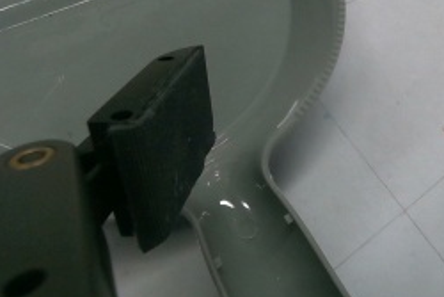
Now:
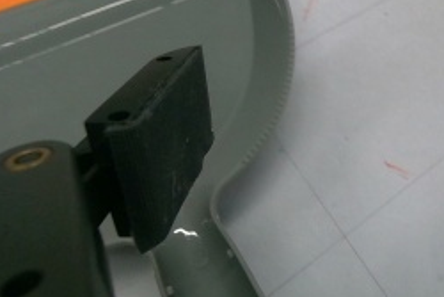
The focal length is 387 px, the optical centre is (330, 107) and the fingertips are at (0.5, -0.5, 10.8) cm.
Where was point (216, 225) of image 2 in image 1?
[270, 187]
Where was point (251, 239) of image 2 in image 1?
[306, 207]
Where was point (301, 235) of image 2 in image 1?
[356, 209]
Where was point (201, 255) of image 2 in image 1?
[250, 225]
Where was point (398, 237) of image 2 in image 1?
out of view
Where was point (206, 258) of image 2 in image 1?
[257, 228]
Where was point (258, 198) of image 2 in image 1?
[306, 166]
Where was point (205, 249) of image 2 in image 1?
[254, 218]
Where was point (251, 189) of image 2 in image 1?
[298, 157]
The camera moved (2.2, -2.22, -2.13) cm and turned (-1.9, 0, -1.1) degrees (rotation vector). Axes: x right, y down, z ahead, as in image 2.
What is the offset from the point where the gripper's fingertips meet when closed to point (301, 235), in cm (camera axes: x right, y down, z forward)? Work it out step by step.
In image 1: (356, 209)
Lens distortion: small
With the camera's turn undone = (356, 209) rotated by (1.9, 0, 1.1) degrees = (354, 196)
Disparity in x = 354 - 301 = 53 px
Pixels from centre = 354 - 330 = 24 px
Depth = (focal length · move right - pixels from centre · move ahead) / disparity = (387 · 2.2 - 24 · (-2.13)) / 53 = (851.4 - (-51.12)) / 53 = 902.52 / 53 = 17.0 cm
Right of the camera = (x - centre x) · depth / focal length = (301 - 330) · 17.0 / 387 = -1.3 cm
Down from the camera = (y - centre y) · depth / focal length = (235 - 107) · 17.0 / 387 = 5.6 cm
From the fingertips = (right, down, depth) - fingertips = (-1.3, 5.6, 17.0) - (0.5, -0.5, 10.8) = (-1.8, 6.1, 6.2) cm
Between the fingers? no
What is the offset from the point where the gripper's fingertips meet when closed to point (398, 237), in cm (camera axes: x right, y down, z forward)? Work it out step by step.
In image 1: out of view, so can't triangulate
Depth by eye ≈ 17.8 cm
Right of the camera = (x - centre x) · depth / focal length = (398 - 330) · 17.8 / 387 = 3.1 cm
Down from the camera = (y - centre y) · depth / focal length = (237 - 107) · 17.8 / 387 = 6.0 cm
From the fingertips = (right, down, depth) - fingertips = (3.1, 6.0, 17.8) - (0.5, -0.5, 10.8) = (2.6, 6.5, 7.0) cm
Between the fingers? no
